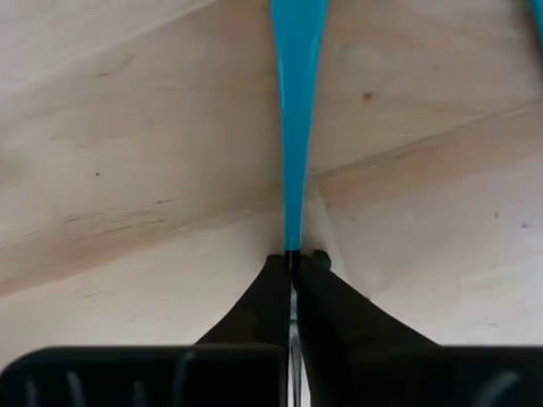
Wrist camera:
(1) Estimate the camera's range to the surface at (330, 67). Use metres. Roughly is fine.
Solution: Close to 0.08 metres.
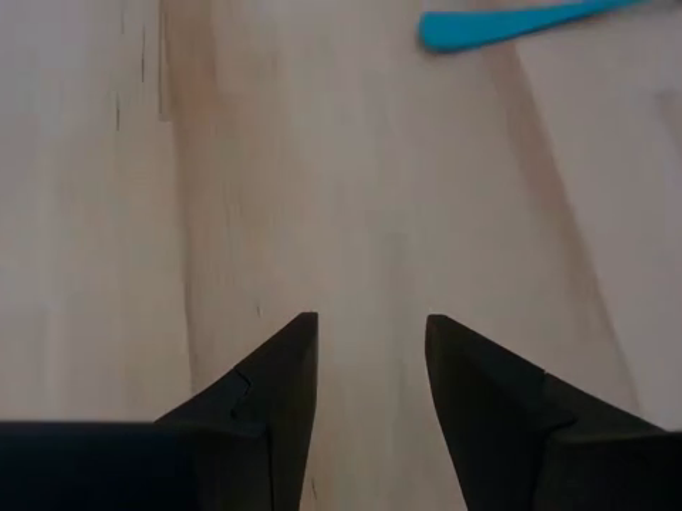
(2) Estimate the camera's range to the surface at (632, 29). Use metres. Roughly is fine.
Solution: Close to 0.19 metres.
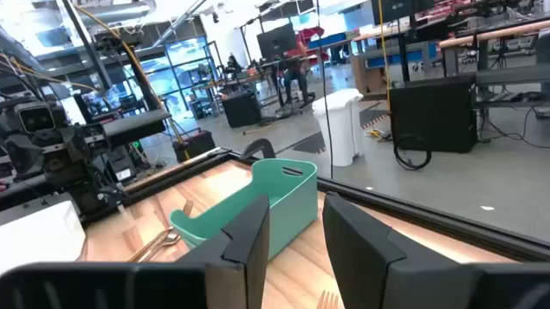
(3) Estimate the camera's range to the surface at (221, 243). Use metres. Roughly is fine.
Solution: Close to 0.07 metres.
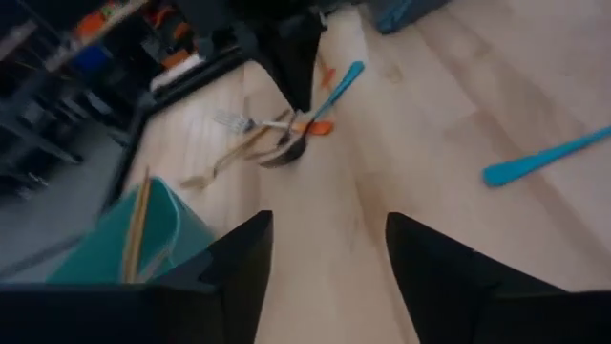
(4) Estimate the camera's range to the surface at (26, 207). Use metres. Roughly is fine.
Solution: Close to 3.17 metres.
